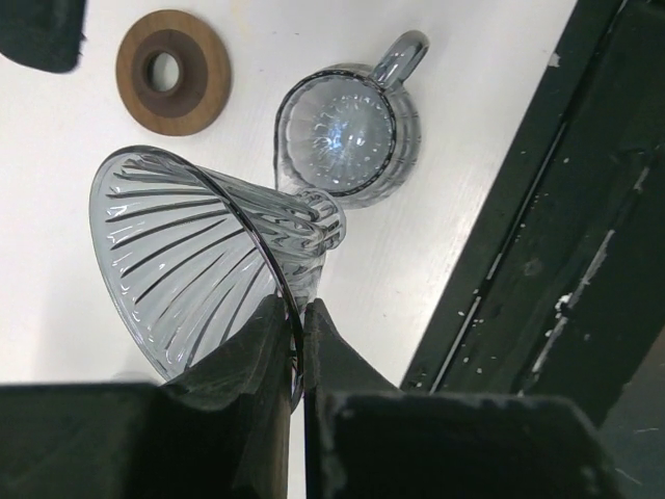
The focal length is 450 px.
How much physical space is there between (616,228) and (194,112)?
347 mm

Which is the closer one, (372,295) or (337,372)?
(337,372)

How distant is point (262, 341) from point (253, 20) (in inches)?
13.20

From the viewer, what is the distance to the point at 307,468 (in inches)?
2.17

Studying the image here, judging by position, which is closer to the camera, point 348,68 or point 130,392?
point 130,392

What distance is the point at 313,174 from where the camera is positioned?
29.7cm

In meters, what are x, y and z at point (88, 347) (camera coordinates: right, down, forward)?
(-0.252, 0.102, 0.452)

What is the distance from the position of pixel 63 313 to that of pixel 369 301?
31.2cm

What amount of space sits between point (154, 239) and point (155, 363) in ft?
0.175

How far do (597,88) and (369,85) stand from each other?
0.183 metres

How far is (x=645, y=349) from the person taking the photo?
0.367 m

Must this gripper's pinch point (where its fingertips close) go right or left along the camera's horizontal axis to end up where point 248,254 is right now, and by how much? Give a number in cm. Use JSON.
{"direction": "left", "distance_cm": 2.3}

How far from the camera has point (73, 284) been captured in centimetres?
43.9

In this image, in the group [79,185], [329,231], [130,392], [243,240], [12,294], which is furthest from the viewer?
[12,294]

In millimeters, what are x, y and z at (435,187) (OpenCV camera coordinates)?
(83, -50, 369)

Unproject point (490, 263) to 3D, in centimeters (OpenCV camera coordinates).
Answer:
(13.0, 1.2, 37.6)

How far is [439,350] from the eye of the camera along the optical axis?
39.7 centimetres

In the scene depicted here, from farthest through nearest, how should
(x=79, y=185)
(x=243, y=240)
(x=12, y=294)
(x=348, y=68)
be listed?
(x=12, y=294), (x=79, y=185), (x=348, y=68), (x=243, y=240)

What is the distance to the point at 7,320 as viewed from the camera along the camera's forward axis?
1.510 feet

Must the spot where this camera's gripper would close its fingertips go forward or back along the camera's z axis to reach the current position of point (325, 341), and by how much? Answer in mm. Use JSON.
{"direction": "back", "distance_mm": 47}

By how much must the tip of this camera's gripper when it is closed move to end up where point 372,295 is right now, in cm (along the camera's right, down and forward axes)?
(4.5, 2.2, 24.7)

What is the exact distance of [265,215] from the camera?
6.18 inches

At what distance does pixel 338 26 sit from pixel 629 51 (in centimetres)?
21.1

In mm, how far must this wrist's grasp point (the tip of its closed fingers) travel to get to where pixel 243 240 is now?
46

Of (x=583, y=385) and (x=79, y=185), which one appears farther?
(x=79, y=185)

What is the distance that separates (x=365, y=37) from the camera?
352 mm

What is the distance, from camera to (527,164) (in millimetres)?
356
